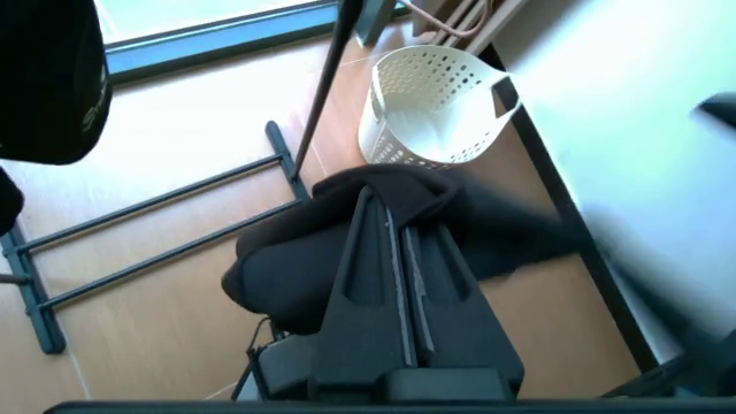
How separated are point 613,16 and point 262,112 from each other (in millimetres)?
1130

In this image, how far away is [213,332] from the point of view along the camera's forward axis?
1035 millimetres

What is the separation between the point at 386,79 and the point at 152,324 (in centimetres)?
100.5

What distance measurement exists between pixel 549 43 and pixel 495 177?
52.3 cm

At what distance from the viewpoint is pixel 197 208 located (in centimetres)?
111.2

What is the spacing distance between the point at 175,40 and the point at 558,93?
53.23 inches

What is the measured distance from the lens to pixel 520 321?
1.36m

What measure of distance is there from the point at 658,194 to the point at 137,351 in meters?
1.63

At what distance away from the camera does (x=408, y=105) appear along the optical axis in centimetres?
137.6

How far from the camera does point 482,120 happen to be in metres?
1.27

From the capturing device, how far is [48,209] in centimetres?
100.1

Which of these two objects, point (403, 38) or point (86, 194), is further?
point (403, 38)

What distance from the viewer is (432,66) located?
1.24 m

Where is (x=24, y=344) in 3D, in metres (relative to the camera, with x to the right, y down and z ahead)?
(-0.825, 0.333, 0.907)

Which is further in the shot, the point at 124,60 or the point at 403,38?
the point at 403,38

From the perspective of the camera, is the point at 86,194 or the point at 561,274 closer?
the point at 86,194

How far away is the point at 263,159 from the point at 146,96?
405 millimetres

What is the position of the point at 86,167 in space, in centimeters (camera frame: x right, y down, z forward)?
(-78.6, -11.4, 105.5)

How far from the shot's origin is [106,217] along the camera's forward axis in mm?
1025

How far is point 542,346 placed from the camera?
4.468ft

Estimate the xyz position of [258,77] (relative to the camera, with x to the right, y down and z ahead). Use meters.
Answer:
(-0.363, -0.444, 1.280)
